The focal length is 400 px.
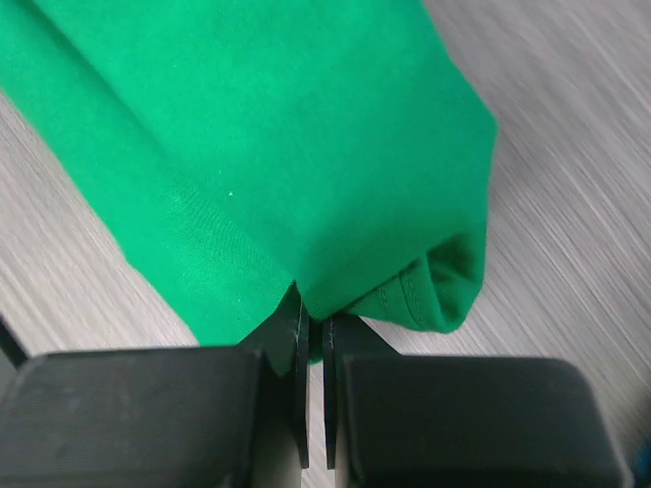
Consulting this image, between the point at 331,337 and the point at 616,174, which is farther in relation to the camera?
the point at 616,174

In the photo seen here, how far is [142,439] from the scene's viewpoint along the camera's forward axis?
0.030 metres

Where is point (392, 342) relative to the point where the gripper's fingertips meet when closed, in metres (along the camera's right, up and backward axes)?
(0.041, -0.039, -0.083)

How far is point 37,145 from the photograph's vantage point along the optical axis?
264 millimetres

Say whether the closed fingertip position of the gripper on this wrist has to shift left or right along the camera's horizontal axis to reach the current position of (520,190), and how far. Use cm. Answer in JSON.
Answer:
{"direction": "right", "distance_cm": 10.3}

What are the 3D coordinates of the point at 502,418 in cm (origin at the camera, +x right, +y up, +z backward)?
(1.4, -1.4, -3.1)

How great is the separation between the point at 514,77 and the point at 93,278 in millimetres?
285

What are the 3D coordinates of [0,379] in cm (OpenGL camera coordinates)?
(-24.9, -10.4, -30.1)

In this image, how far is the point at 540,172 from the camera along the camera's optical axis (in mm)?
202

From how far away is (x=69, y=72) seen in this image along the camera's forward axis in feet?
0.586

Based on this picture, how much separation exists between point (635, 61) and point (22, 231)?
1.243ft

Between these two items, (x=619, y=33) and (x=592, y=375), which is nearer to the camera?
(x=619, y=33)

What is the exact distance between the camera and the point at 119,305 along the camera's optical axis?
270 mm

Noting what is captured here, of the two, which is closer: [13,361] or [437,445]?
[437,445]

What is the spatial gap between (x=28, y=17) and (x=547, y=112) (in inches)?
9.73

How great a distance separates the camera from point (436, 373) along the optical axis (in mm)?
33

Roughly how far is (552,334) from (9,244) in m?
0.359

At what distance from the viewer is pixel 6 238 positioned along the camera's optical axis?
28.2cm

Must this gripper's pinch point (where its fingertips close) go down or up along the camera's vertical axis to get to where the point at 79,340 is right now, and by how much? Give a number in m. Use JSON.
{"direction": "down", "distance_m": 0.051}

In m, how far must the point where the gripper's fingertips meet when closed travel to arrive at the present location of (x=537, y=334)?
0.137

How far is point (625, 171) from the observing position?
7.62 inches

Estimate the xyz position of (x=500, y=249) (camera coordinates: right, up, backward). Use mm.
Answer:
(93, -3, -211)

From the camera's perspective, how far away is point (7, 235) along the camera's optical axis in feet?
0.922

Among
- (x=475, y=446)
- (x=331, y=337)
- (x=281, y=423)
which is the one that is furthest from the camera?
(x=331, y=337)

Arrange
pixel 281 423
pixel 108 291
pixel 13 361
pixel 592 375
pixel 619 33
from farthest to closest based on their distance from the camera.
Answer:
pixel 13 361, pixel 108 291, pixel 592 375, pixel 619 33, pixel 281 423

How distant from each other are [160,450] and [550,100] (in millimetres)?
225

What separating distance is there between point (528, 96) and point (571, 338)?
0.421 feet
